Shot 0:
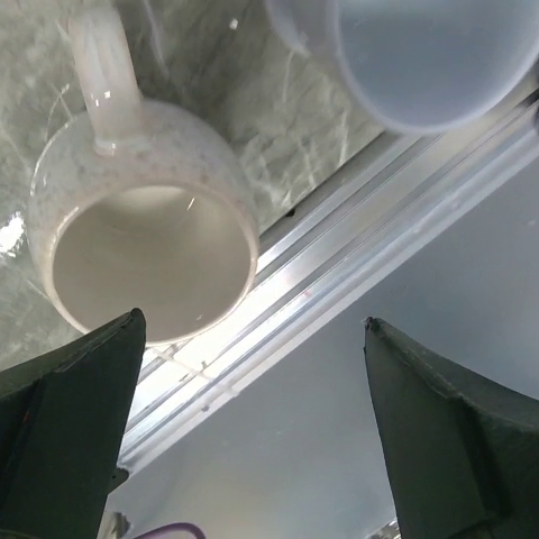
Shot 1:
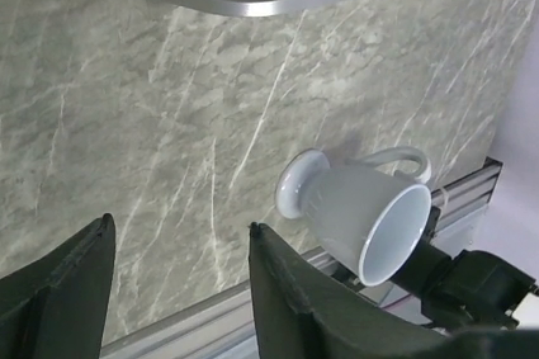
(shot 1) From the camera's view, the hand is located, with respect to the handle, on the left.
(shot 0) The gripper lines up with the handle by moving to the left.
